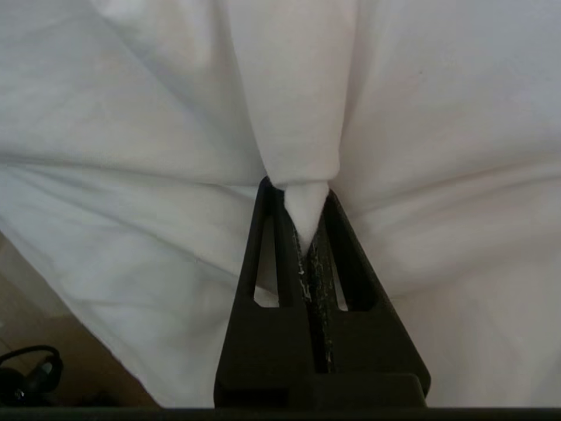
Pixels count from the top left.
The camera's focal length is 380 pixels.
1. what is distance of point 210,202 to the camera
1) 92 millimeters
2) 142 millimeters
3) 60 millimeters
2)
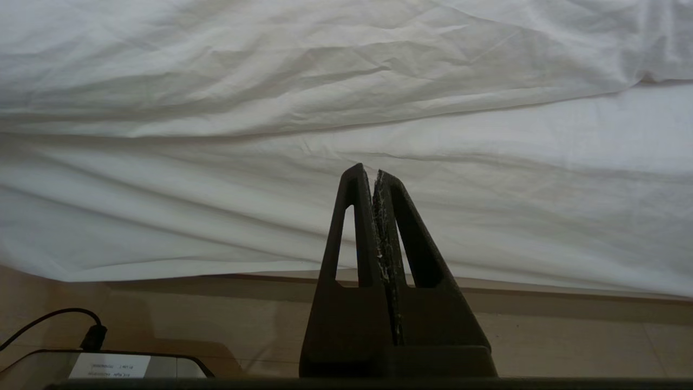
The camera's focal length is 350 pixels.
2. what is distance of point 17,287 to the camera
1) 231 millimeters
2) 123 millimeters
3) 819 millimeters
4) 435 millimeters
3)
